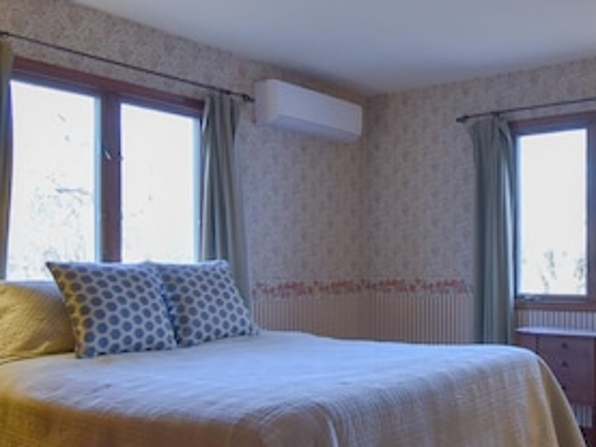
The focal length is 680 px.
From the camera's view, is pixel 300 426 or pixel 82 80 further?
pixel 82 80

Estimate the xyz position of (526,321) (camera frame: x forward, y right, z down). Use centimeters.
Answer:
(429, 152, 65)

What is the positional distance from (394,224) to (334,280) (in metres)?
0.61

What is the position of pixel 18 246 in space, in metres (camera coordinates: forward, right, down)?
(3.54, -1.28, 0.12)

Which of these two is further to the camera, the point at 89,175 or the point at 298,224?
the point at 298,224

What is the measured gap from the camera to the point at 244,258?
166 inches

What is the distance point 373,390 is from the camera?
197 cm

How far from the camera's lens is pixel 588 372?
11.8ft

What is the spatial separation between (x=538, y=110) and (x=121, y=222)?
2.64 m

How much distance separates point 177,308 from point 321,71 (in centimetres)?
217

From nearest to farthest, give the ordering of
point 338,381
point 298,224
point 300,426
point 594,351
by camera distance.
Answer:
point 300,426 → point 338,381 → point 594,351 → point 298,224

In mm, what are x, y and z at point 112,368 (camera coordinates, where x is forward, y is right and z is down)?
(2552, -630, 520)

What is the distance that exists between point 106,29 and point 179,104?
54cm

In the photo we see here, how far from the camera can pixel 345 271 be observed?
200 inches

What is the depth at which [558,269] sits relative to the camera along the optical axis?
4210 mm

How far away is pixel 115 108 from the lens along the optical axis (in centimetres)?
391

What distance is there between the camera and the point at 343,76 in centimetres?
478

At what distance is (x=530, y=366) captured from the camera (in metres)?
2.59

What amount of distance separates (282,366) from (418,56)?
8.23ft

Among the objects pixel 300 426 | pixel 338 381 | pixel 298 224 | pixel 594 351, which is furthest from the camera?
pixel 298 224

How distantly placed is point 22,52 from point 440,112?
8.51 feet

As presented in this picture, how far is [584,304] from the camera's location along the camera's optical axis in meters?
4.04
